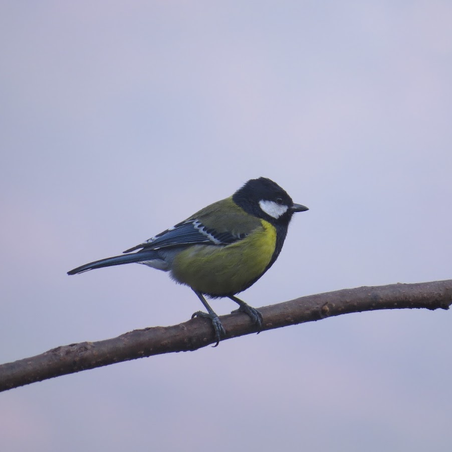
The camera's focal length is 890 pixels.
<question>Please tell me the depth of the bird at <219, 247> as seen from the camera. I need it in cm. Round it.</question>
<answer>around 44 cm</answer>
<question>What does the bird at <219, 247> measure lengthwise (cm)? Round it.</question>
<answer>around 13 cm</answer>
